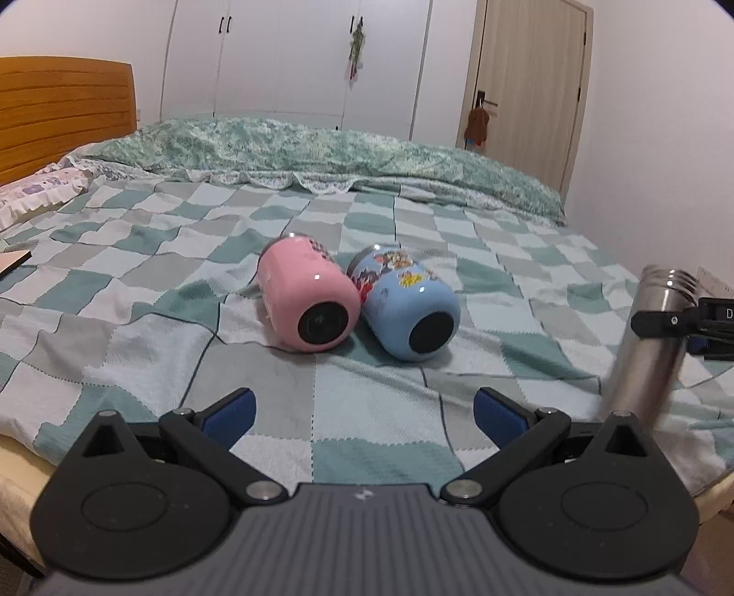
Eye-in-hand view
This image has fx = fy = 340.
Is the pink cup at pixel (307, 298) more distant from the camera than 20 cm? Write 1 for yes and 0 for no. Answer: 1
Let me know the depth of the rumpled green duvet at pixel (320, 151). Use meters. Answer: Depth: 1.004 m.
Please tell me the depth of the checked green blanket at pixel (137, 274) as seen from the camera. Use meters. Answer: 0.392 m from the camera.
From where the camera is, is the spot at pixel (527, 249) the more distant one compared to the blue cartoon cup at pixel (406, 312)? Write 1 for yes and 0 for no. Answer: 1
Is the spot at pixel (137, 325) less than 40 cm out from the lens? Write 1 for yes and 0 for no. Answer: 1
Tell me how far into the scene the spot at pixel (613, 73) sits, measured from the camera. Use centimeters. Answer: Somewhere near 146.5 cm.
